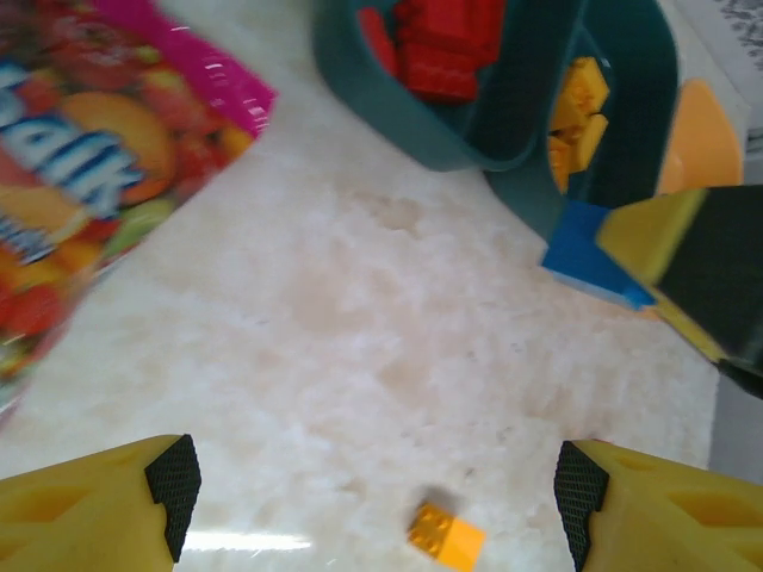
Input: Which way, up or down in the image, would the orange lego @ (451,541) have to slide to end up at the red lego brick @ (441,76)?
Output: Up
Input: Does the claw lie to the left of the red lego brick @ (441,76) here?
Output: Yes
Input: Which way do you shift the gripper sideways to narrow the gap between it and the orange lego @ (451,541)?
Output: Right
